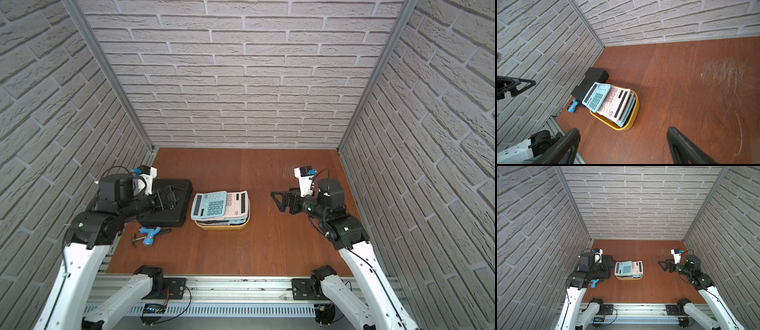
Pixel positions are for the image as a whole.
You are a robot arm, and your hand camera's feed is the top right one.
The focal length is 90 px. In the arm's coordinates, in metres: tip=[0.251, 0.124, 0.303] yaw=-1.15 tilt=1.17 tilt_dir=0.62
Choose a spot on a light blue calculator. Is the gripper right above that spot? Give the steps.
Light blue calculator: at (596, 96)
Where the gripper would land: (662, 150)
Gap right in the picture ~ -0.215 m
Gap up in the picture ~ 0.174 m
Picture right, in the arm's axes = (cos(yaw), sin(yaw)) = (cos(-1.15), sin(-1.15)) = (0.408, -0.913)
Picture up, in the arm's axes = (-sin(yaw), cos(yaw)) = (0.913, 0.408)
Move = gap right * picture right + gap up * picture up = -0.215 * (0.408, -0.913) + 0.174 * (0.913, 0.408) = (0.071, 0.267) m
Target = tip + move = (0.251, 0.124) + (0.071, 0.267) = (0.322, 0.391) m
Length of the move = sqrt(0.071**2 + 0.267**2) = 0.276 m
Lined up (within 0.02 m)? 0.276 >= 0.02, so no
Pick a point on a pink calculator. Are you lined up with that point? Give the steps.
Pink calculator: at (616, 103)
Where the gripper would land: (662, 150)
Gap right in the picture ~ -0.123 m
Gap up in the picture ~ 0.133 m
Picture right, in the arm's axes = (cos(yaw), sin(yaw)) = (cos(-1.15), sin(-1.15)) = (0.408, -0.913)
Picture up, in the arm's axes = (-sin(yaw), cos(yaw)) = (0.913, 0.408)
Move = gap right * picture right + gap up * picture up = -0.123 * (0.408, -0.913) + 0.133 * (0.913, 0.408) = (0.071, 0.167) m
Target = tip + move = (0.251, 0.124) + (0.071, 0.167) = (0.322, 0.291) m
Length of the move = sqrt(0.071**2 + 0.167**2) = 0.181 m
Lined up (within 0.02 m)? 0.181 >= 0.02, so no
